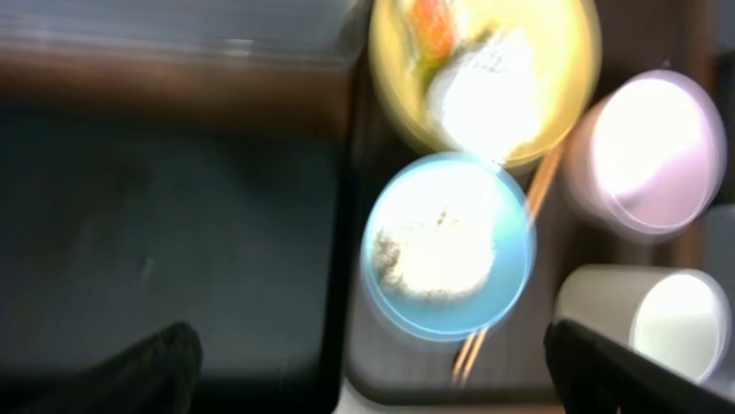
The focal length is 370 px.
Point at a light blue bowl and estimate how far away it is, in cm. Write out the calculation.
Position in the image: (440, 322)
Edge pixels: (413, 335), (482, 163)
Span in pixels = √((482 − 413)² + (335 − 163)²) = 185 px
Actual span ≈ 13.5 cm
Distance from the camera = focal length × actual span / span in pixels = 370 × 13.5 / 185 = 27.0 cm
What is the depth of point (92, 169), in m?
0.242
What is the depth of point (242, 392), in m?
0.261
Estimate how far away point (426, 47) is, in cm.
29.3
